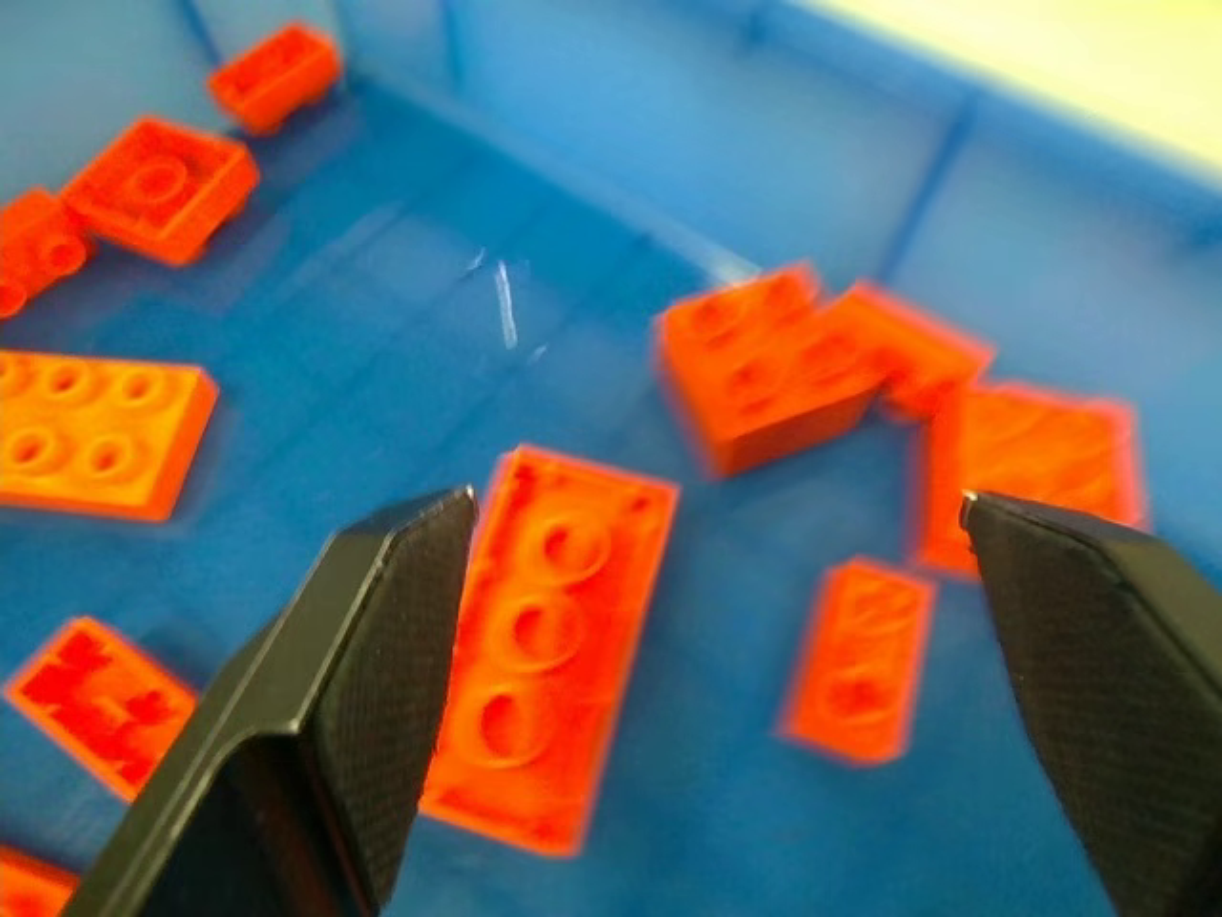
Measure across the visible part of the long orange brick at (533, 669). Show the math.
Actual size: about 7.1 cm
Edge pixels: (487, 836), (592, 464)
Size in pixels = sqrt((592 - 487)^2 + (836 - 464)^2) = 387 px
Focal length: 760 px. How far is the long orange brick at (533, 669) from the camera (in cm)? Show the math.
Depth = focal length * actual size / size in pixels = 760 * 7.1 / 387 = 13.9 cm
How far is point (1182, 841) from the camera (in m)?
0.062
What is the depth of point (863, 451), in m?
0.165
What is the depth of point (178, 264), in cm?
19.0
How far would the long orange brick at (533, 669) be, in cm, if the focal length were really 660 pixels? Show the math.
Depth = focal length * actual size / size in pixels = 660 * 7.1 / 387 = 12.1 cm
